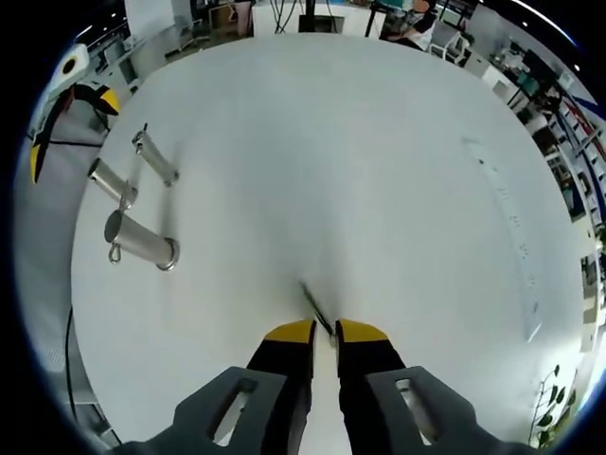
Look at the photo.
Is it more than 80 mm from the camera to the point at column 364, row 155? Yes.
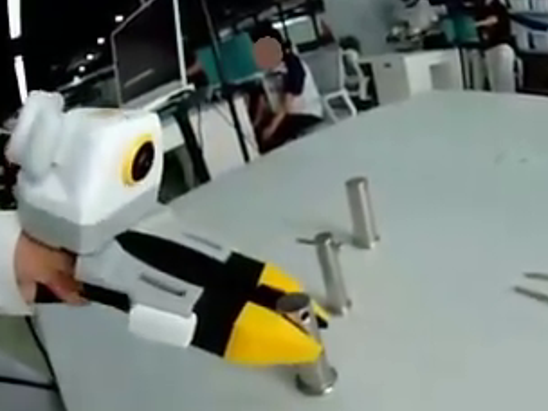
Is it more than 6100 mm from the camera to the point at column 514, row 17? No.
